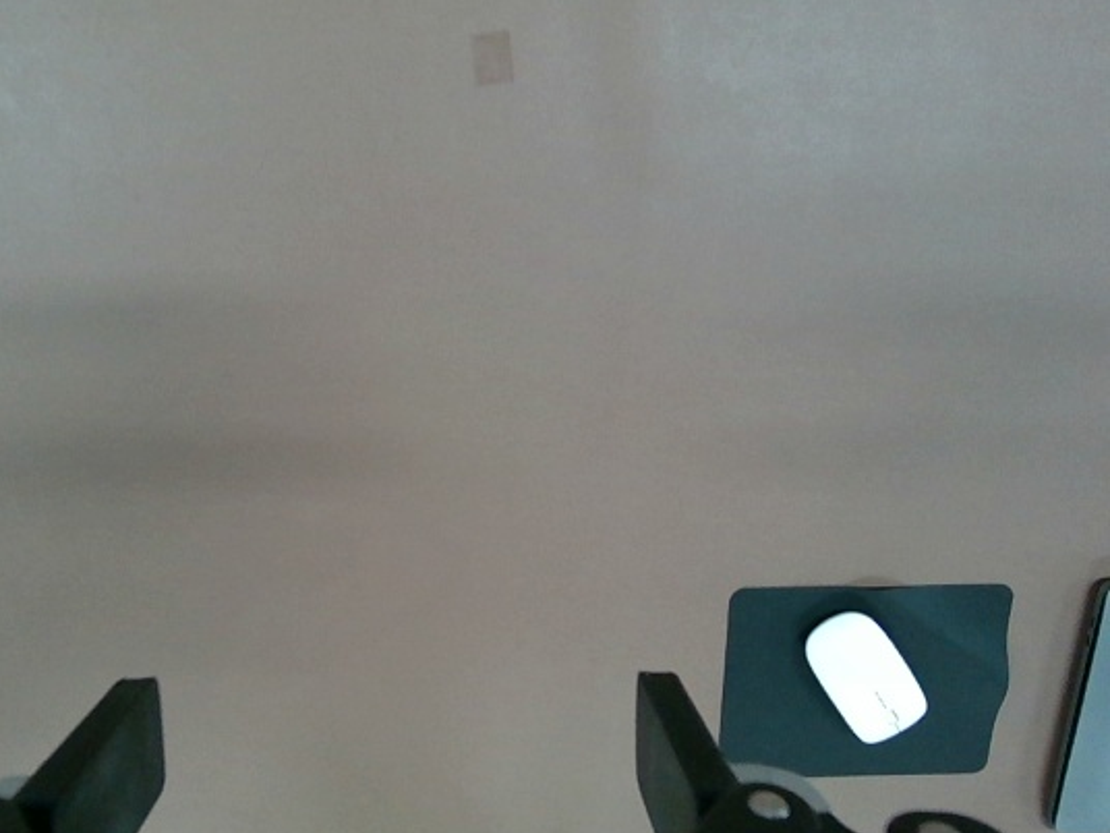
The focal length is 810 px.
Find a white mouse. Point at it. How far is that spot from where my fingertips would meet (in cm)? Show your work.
Where the fingertips would meet: at (403, 689), depth ≈ 16.4 cm
White mouse: at (866, 678), depth ≈ 56.4 cm
Ahead = object depth - fingertip depth = 56.4 - 16.4 = 40.0 cm
Right of the fingertips ≈ 30.3 cm
Down from the fingertips ≈ 14.5 cm
Total distance = √(ahead² + right² + down²) = √(40.0² + 30.3² + 14.5²) = 52.2 cm
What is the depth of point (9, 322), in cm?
52.0
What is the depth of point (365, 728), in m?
0.597
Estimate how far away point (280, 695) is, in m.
0.589
